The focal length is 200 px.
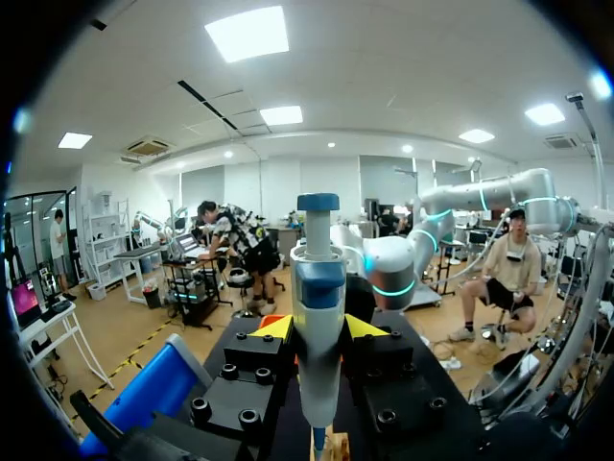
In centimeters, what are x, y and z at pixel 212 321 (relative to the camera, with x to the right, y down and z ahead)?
(-116.5, 92.0, 195.2)

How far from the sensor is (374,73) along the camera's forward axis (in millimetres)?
1587

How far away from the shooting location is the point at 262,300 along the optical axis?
97.25 inches

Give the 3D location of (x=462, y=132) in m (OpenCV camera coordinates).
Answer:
(2.860, -2.093, 2.785)

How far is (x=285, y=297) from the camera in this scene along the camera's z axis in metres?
2.651

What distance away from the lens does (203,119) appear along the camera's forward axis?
2340 mm

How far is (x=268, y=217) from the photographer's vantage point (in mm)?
5250

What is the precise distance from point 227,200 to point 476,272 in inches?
239.96

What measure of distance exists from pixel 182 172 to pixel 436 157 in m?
7.375

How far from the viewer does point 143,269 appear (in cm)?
322.3

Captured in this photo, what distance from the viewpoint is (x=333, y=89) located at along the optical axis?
202.0cm

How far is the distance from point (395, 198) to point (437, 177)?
1.665m

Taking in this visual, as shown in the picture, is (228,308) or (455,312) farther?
(228,308)

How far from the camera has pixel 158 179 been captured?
425.9 centimetres

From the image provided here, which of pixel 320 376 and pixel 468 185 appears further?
pixel 468 185

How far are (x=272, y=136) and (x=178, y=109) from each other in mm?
1929

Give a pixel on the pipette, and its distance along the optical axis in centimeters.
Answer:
[317, 364], 8.7 centimeters

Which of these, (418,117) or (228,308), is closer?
(228,308)
